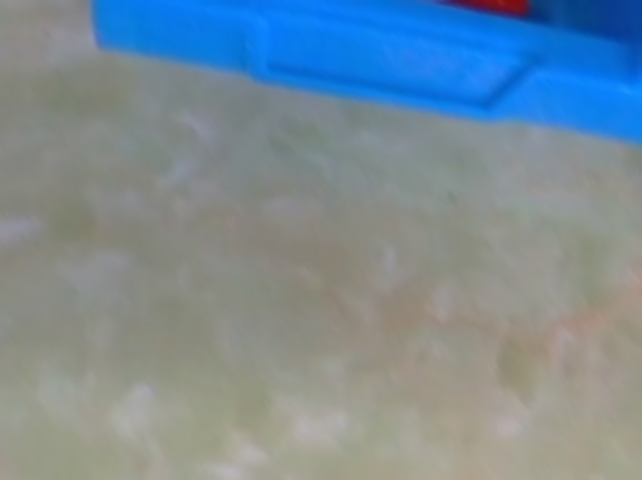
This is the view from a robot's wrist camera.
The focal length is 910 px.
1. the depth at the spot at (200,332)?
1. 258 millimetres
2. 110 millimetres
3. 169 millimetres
1
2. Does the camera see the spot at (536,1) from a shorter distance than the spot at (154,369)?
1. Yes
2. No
2
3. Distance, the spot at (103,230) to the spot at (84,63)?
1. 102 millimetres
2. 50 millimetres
2
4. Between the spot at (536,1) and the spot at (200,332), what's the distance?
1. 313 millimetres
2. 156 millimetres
2
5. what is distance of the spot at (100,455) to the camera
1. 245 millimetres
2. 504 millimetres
1
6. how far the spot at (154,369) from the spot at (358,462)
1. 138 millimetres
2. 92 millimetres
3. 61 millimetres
3
